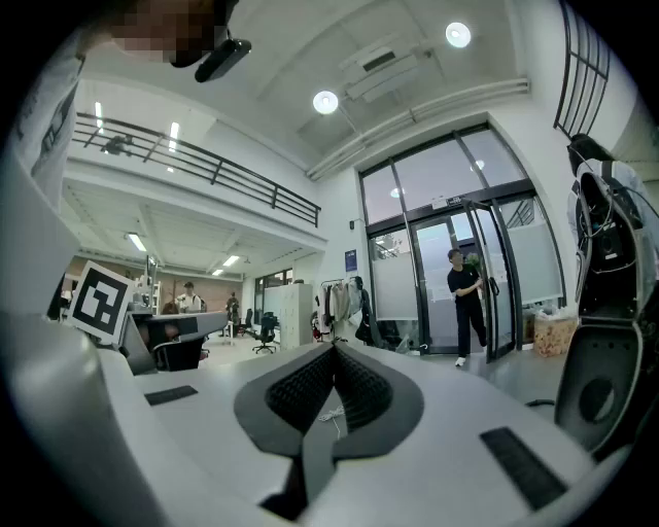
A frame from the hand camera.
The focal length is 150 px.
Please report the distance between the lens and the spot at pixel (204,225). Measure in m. around 2.64m
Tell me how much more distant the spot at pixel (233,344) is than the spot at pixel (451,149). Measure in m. around 1.65m
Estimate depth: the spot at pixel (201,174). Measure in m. around 2.01m
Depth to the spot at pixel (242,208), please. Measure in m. around 2.37m
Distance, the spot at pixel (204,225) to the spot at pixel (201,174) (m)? around 1.06m
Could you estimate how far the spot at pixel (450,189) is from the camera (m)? around 2.51m
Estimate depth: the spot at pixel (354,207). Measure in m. around 3.58m
